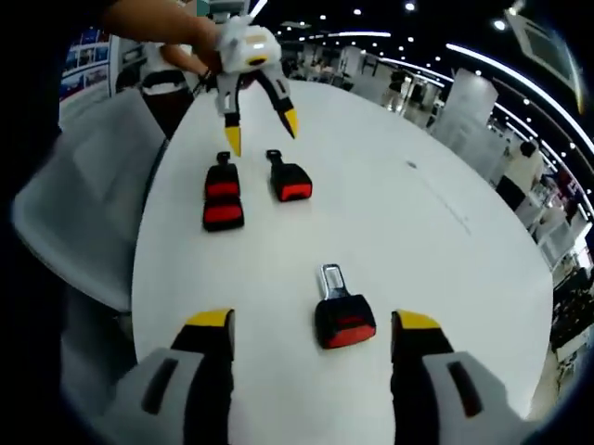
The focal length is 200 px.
<question>For this image, determine the depth of the surface at (150, 285).
Options: 10 centimeters | 27 centimeters | 17 centimeters</question>
<answer>17 centimeters</answer>
<question>Give me the range from the camera to the surface at (439, 226).
Options: 6 centimeters | 3 centimeters | 30 centimeters | 14 centimeters</question>
<answer>30 centimeters</answer>
<question>Find the depth of the surface at (200, 154).
Options: 11 centimeters | 35 centimeters | 20 centimeters | 6 centimeters</question>
<answer>35 centimeters</answer>
<question>Less than 70 centimeters from the camera: is that where the surface at (346, 170) is?
Options: No | Yes</question>
<answer>Yes</answer>
<question>Which object has the greater depth, the surface at (365, 296) or the surface at (265, 227)?
Options: the surface at (365, 296) | the surface at (265, 227)</question>
<answer>the surface at (265, 227)</answer>
<question>Estimate the camera's range to the surface at (410, 285).
Options: 11 centimeters | 22 centimeters</question>
<answer>22 centimeters</answer>
